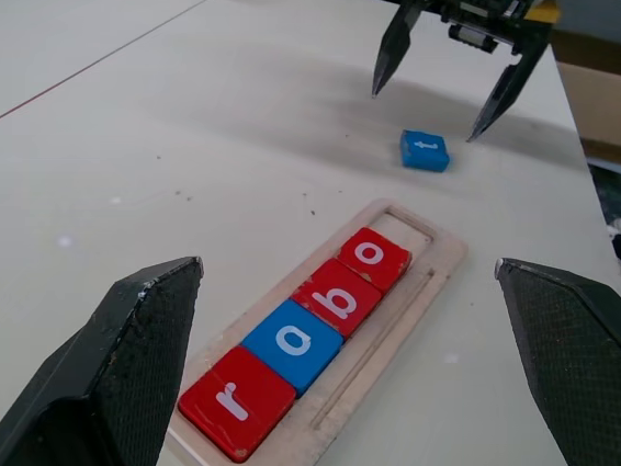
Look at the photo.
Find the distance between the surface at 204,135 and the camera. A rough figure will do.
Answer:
274 millimetres
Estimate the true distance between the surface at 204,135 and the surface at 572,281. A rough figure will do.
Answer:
239 millimetres
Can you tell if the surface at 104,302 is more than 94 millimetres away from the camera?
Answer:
no
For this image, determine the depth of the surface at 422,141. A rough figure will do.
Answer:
296 millimetres
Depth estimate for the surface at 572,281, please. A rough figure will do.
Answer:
77 millimetres
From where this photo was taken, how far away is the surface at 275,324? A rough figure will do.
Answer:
179 millimetres
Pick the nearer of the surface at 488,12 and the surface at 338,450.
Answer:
the surface at 338,450
